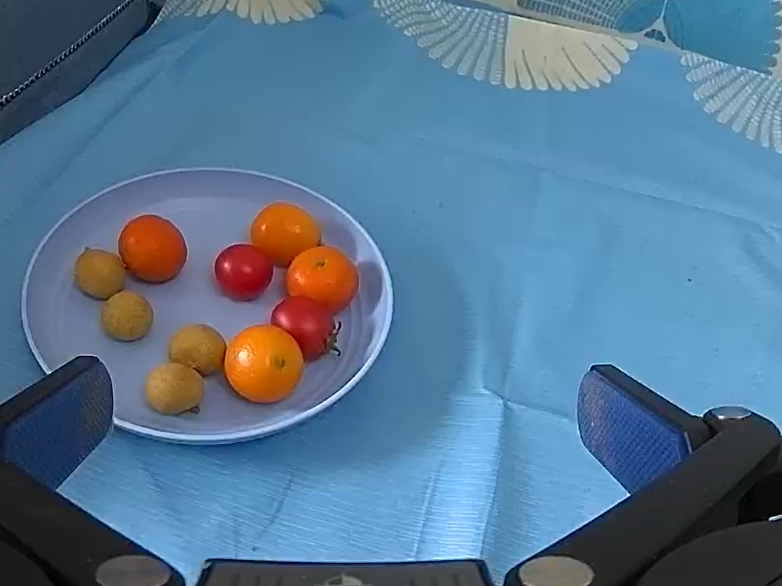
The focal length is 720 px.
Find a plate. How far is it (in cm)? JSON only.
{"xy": [212, 206], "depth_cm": 42.9}
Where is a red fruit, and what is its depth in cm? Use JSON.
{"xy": [245, 271], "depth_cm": 37.5}
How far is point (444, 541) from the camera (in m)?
0.28
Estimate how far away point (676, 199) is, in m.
0.49
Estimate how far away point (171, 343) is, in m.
0.34
